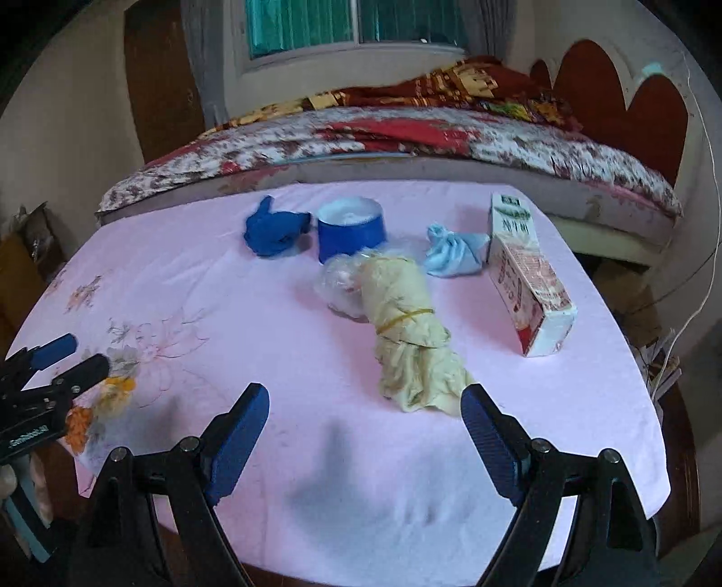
Of the spot at (284, 338) and the spot at (280, 146), which one is farther from the camera?
the spot at (280, 146)

Depth estimate for the spot at (452, 224), please.
about 34.3 centimeters

Estimate the distance that separates the spot at (284, 338) and the spot at (485, 266).
about 21.0 centimeters

Please tell me whether the spot at (228, 130) or the spot at (342, 504) is farther from the camera.
the spot at (228, 130)

Range to the spot at (485, 266)?
about 26.6 centimeters

What's the camera depth reading for the spot at (458, 268)?
about 25.8 centimeters

